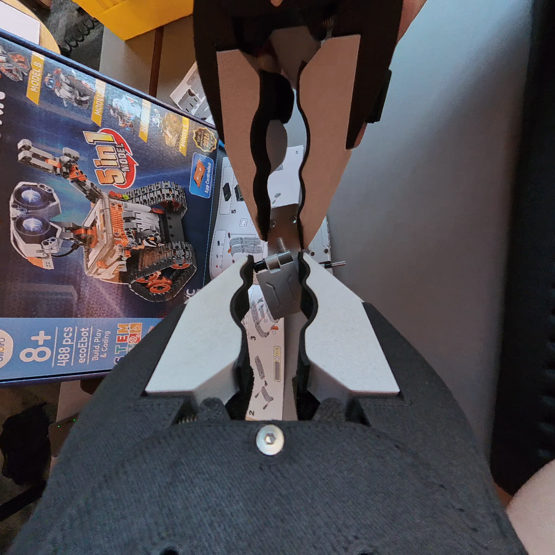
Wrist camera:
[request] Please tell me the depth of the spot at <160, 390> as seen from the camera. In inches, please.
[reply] ~2.5 inches
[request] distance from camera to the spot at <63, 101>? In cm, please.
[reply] ~22.9 centimeters
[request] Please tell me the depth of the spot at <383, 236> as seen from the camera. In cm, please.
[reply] ~26.1 centimeters
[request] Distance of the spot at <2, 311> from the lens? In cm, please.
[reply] ~21.4 centimeters
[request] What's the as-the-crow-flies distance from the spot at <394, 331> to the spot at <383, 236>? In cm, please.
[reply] ~20.6 centimeters
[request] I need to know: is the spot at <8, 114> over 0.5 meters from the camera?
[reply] No
